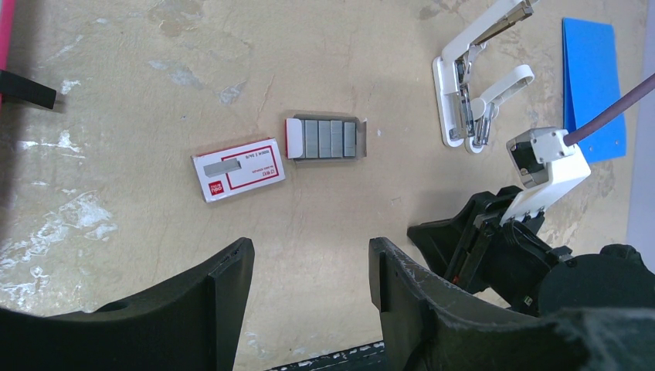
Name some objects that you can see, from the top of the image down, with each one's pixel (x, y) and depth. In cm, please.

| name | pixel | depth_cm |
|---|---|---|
| blue paper | [591, 78] | 53.4 |
| white stapler | [462, 118] | 37.8 |
| open box of staples | [310, 138] | 30.5 |
| white red staple box | [222, 174] | 26.1 |

